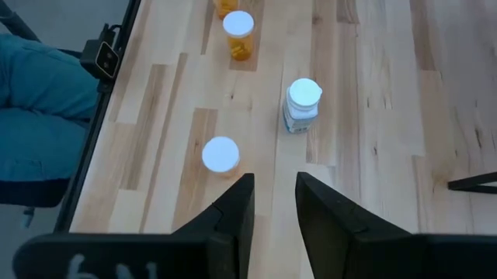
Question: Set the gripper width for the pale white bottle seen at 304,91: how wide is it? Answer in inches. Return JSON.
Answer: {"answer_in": 1.7}

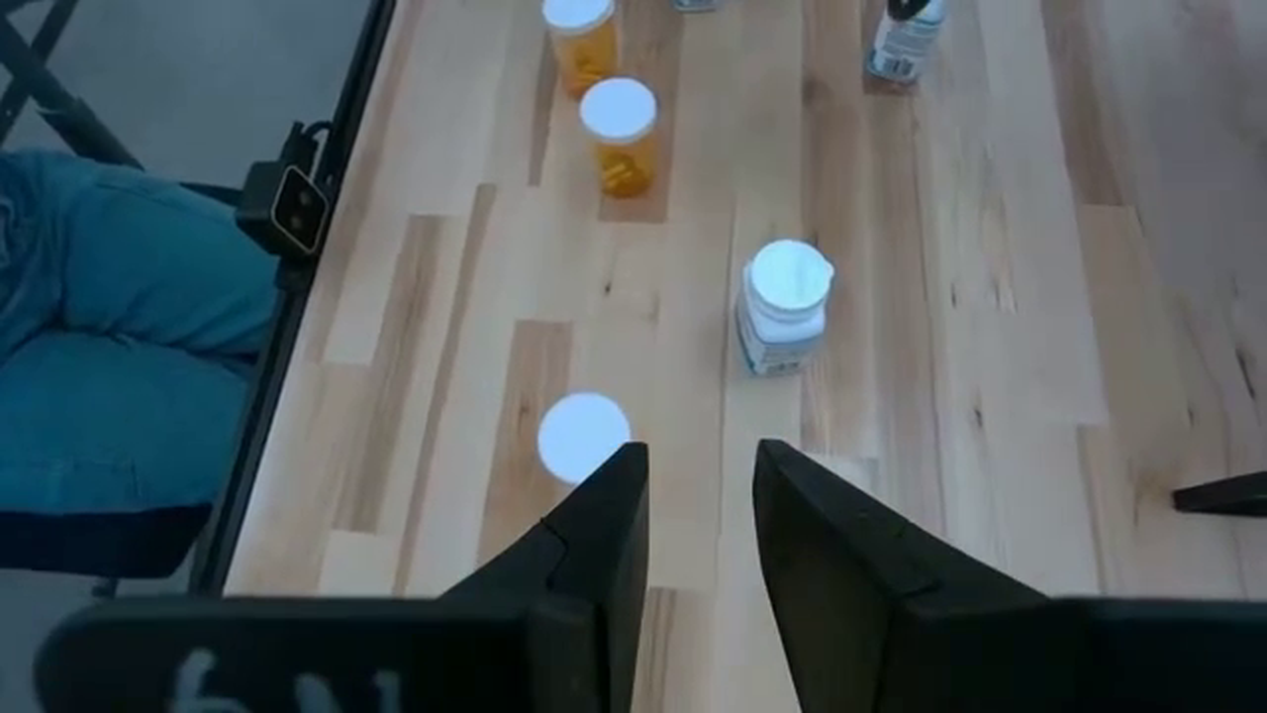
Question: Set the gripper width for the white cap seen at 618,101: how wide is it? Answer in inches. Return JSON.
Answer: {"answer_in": 1.8}

